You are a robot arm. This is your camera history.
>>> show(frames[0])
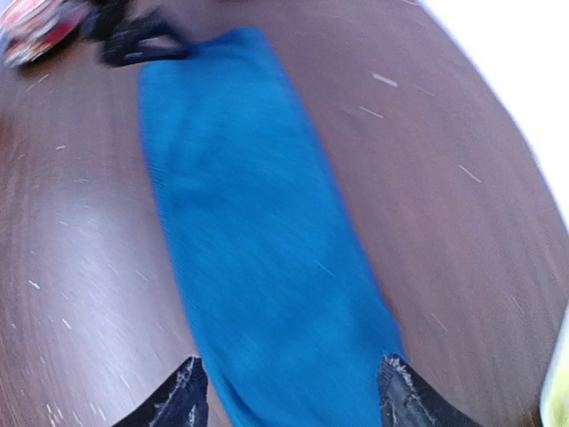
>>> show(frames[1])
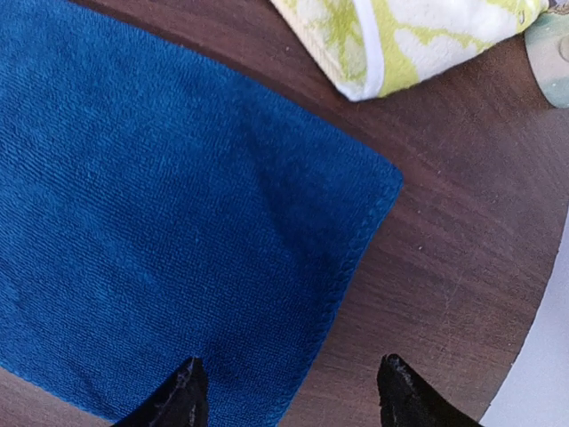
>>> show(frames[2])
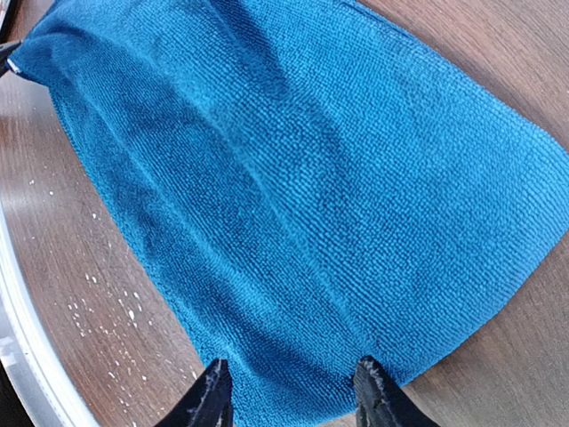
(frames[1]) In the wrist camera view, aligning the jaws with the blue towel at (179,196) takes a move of 36 millimetres to the left and 55 millimetres up.
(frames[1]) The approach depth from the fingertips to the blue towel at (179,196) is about 23 millimetres.
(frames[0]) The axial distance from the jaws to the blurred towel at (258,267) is 131 millimetres.
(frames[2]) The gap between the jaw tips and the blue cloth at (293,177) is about 66 millimetres.
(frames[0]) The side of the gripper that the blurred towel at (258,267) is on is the left.
